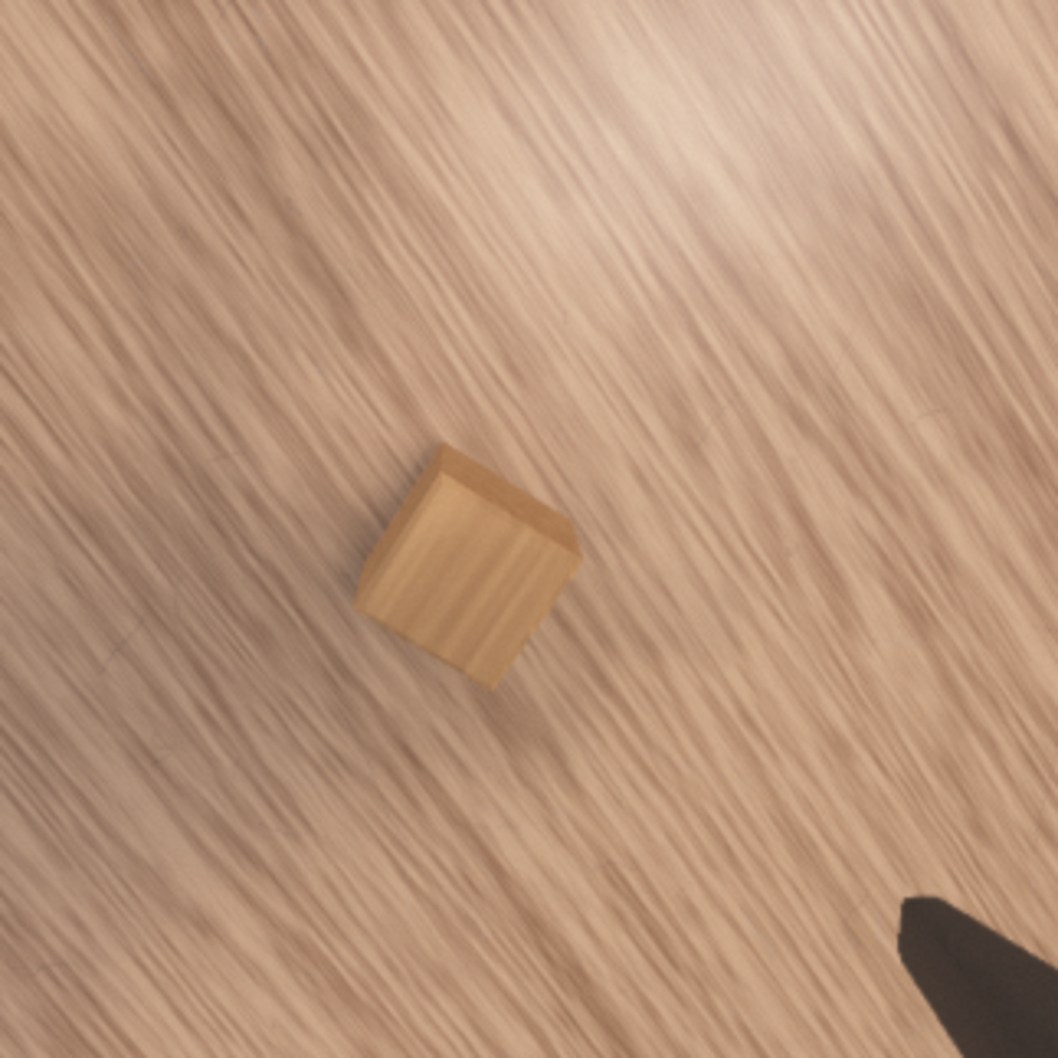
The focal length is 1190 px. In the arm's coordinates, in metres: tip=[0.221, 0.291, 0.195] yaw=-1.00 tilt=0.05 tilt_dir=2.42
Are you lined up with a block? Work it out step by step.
Block: pixel (470, 568)
Where the gripper would land: (436, 548)
Error right in the picture ≈ 0.005 m
Error up in the picture ≈ -0.003 m
Picture right, in the arm's axes = (cos(yaw), sin(yaw)) = (cos(-1.00), sin(-1.00)) = (0.540, -0.841)
Picture up, in the arm's axes = (-sin(yaw), cos(yaw)) = (0.841, 0.540)
Move = error right · picture right + error up · picture up = 0.005 · (0.540, -0.841) + (-0.003) · (0.841, 0.540) = (0.000, -0.006) m
Goal = tip + move = (0.221, 0.291) + (0.000, -0.006) = (0.221, 0.285) m
Length of the move = √(0.000² + (-0.006)²) = 0.006 m
Lined up (within 0.02 m)? 0.006 < 0.02, so yes
